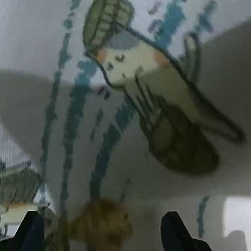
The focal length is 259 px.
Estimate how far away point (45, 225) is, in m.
0.137
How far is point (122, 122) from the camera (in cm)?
8.2
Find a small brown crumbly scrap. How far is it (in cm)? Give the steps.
Pixel: (106, 224)
Opposite edges: (81, 209), (123, 243)
Size in the image = sqrt((123 - 81)**2 + (243 - 209)**2) = 54 px
True size ~ 2.9 cm
Depth = focal length * true size / size in the image = 259 * 2.9 / 54 = 13.9 cm
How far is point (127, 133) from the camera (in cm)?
8.2
